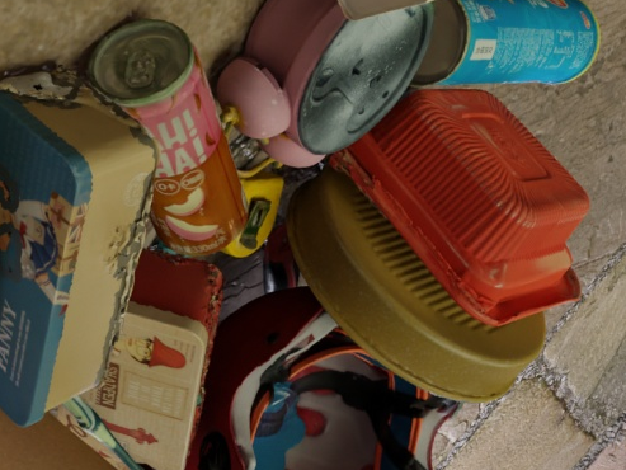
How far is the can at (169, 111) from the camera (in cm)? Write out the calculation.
Edges: (124, 23), (223, 248)
True size ≈ 13.4 cm
Apparent size = √((223 - 124)² + (248 - 23)²) = 246 px
Focal length ≈ 1170 px
Distance = focal length × true size / apparent size = 1170 × 13.4 / 246 = 63.7 cm
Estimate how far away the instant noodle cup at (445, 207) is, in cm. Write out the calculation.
Edges: (396, 104), (573, 301)
True size ≈ 18.0 cm
Apparent size = √((573 - 396)² + (301 - 104)²) = 265 px
Distance = focal length × true size / apparent size = 1170 × 18.0 / 265 = 79.5 cm
